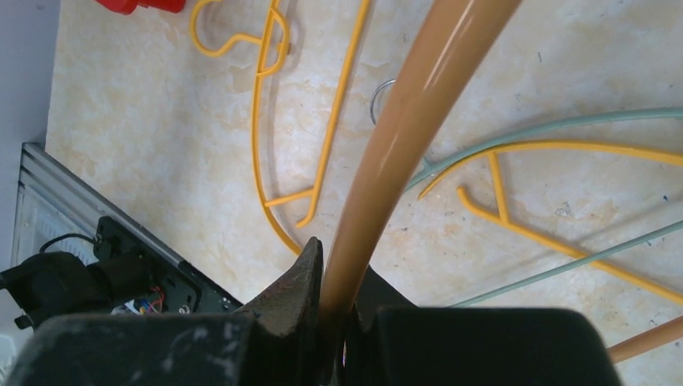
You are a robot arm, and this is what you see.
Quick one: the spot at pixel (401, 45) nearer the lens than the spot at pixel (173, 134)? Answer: Yes
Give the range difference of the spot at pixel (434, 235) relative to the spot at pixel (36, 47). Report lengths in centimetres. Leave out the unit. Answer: -20.7
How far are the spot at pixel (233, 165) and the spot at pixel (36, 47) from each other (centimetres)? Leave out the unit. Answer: 39.2
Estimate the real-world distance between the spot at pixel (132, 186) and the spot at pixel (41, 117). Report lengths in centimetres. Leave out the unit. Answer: 25.1
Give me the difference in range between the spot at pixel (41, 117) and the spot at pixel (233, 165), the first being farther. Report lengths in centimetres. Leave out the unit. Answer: 17.5
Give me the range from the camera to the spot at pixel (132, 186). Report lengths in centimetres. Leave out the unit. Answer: 48.7
